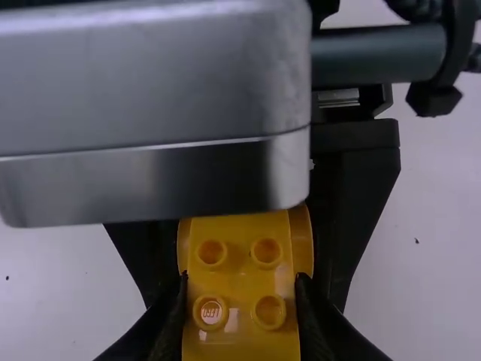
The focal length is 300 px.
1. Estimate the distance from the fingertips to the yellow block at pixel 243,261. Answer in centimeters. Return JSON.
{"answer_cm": 1.3}
